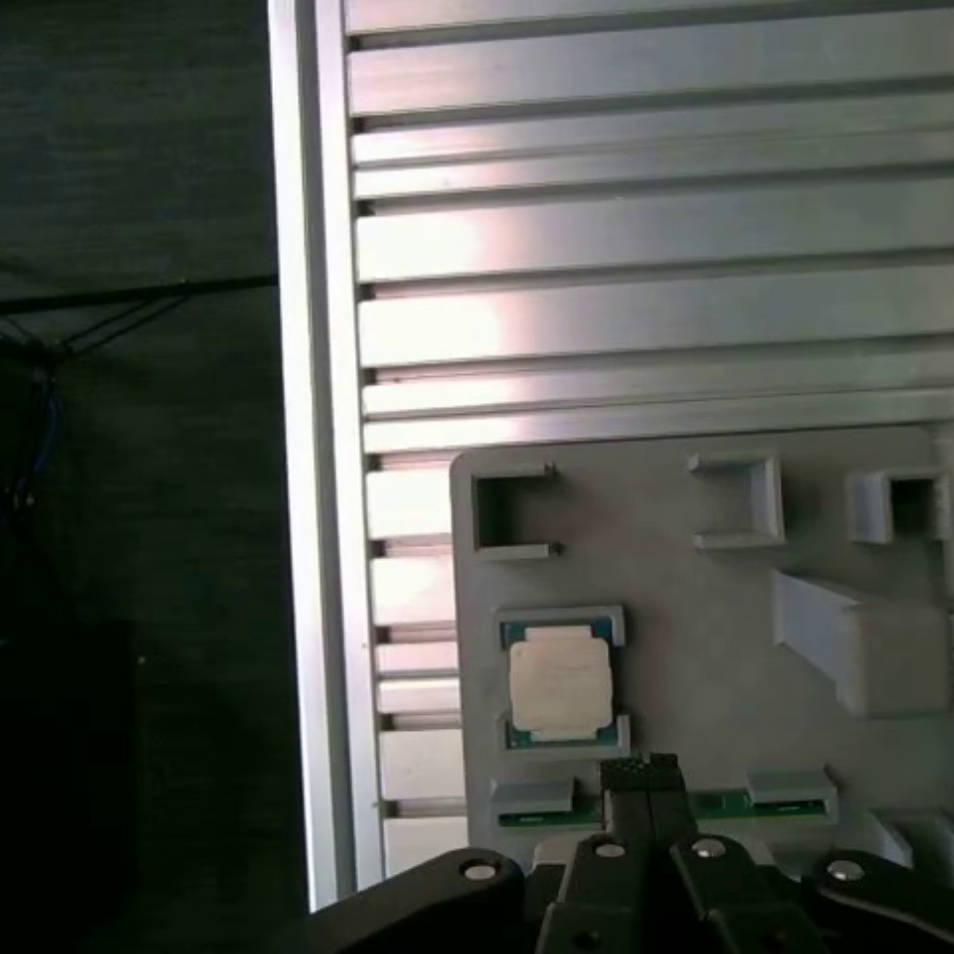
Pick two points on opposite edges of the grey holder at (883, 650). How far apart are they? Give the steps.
Physical size ≈ 3.1 cm
Opposite edges: (846, 710), (871, 600)
Size in pixels = √((871 - 846)² + (710 - 600)²) = 113 px
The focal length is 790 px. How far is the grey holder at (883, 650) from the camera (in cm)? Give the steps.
Depth = focal length × physical size / size in pixels = 790 × 3.1 / 113 = 21.7 cm
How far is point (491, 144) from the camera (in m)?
0.37
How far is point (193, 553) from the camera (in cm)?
121.7
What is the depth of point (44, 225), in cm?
126.0
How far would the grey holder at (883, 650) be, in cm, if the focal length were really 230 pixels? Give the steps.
Depth = focal length × physical size / size in pixels = 230 × 3.1 / 113 = 6.3 cm
